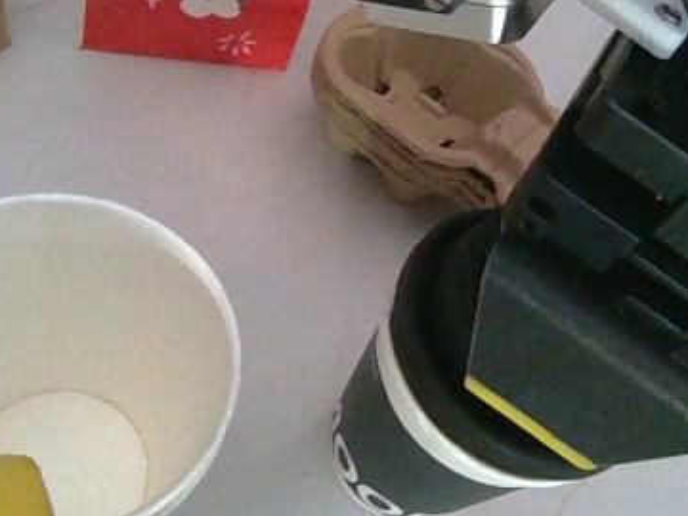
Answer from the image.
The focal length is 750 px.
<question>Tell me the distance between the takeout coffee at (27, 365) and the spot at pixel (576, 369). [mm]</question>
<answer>Roughly 193 millimeters.</answer>
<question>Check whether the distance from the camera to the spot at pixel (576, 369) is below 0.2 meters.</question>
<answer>Yes.</answer>
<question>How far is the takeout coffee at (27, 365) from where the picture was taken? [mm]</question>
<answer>Roughly 265 millimeters.</answer>
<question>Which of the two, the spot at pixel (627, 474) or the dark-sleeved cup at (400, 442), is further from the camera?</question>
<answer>The spot at pixel (627, 474).</answer>
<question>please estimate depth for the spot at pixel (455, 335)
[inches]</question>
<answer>Roughly 8.3 inches.</answer>
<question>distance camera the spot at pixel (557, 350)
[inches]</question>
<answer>Roughly 5.8 inches.</answer>
